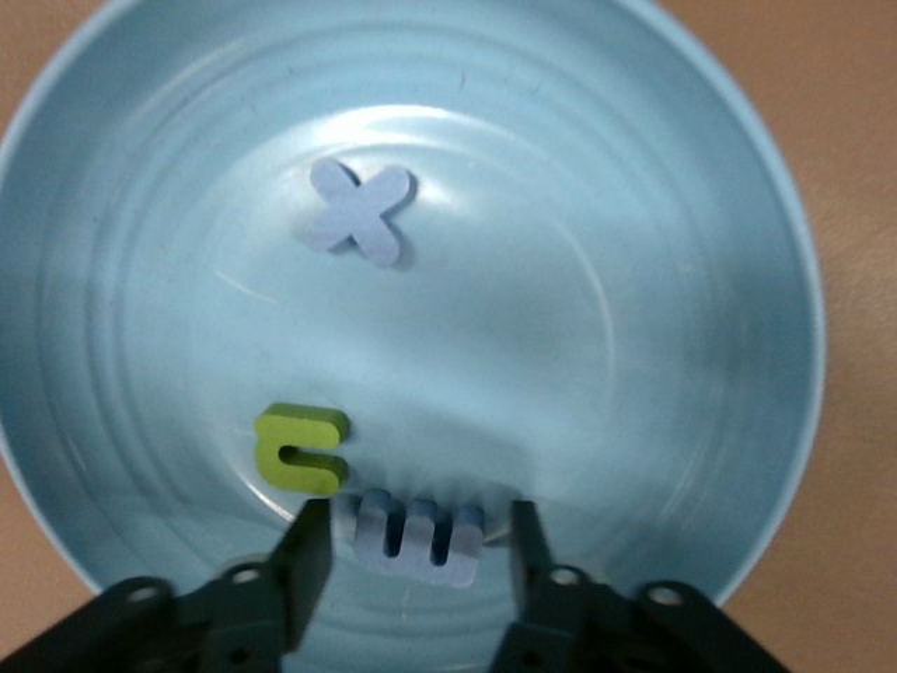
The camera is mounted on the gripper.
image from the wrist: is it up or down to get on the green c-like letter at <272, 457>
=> Move the hand up.
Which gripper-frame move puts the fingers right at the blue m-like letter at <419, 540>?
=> Looks like 0.001 m to the right, 0.006 m up and 0.007 m back.
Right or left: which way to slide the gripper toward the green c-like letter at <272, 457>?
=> Confirmed: left.
